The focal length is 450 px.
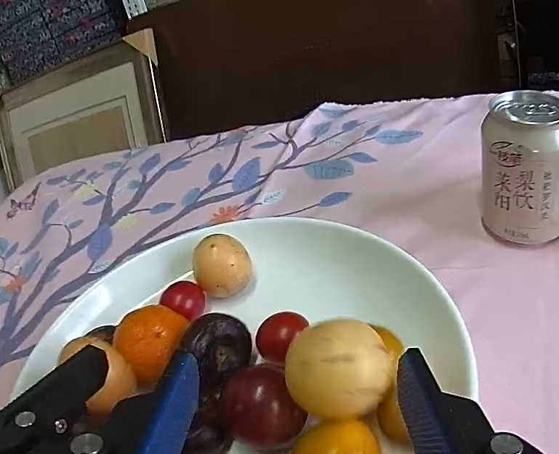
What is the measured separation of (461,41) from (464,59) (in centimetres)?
4.4

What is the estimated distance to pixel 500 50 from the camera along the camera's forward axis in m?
0.871

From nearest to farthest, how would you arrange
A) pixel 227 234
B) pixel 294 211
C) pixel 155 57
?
pixel 227 234 → pixel 294 211 → pixel 155 57

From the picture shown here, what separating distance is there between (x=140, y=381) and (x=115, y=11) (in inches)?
47.27

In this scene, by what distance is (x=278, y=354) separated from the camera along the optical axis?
22.5 centimetres

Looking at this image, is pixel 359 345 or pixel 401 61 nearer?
pixel 359 345

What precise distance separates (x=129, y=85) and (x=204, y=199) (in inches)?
32.33

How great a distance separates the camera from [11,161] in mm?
1271

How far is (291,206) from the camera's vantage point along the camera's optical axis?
14.57 inches

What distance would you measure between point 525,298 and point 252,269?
0.575 ft

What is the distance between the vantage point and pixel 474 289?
0.833ft

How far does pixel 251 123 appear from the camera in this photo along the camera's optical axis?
1105 mm

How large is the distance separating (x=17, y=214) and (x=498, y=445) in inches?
24.09

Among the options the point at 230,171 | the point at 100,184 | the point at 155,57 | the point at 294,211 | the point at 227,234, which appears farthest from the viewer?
the point at 155,57

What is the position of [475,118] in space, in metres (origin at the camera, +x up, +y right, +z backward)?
(0.113, 0.198, -0.417)

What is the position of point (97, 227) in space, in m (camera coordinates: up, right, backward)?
(0.000, -0.184, -0.428)

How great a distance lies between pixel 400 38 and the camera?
92.3 cm

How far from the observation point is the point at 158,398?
9.3cm

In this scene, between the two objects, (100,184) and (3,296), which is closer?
(3,296)

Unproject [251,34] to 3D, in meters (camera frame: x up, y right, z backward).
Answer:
(0.460, -0.069, -1.001)

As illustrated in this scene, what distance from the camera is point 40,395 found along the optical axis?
117mm

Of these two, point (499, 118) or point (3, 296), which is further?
point (3, 296)

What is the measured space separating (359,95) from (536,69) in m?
0.415
